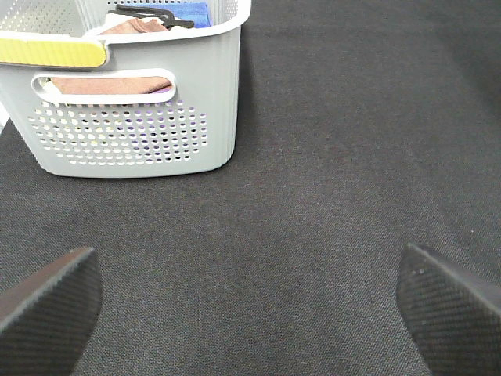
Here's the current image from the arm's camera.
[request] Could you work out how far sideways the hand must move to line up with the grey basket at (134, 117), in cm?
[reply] left by 10 cm
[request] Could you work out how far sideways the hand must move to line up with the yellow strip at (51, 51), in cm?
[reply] left by 14 cm
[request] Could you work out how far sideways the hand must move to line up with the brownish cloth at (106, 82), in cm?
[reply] left by 12 cm
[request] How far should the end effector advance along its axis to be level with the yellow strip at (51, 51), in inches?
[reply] 8 in
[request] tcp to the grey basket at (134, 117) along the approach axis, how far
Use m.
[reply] 0.25 m
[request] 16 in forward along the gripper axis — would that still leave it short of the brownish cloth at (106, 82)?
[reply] no
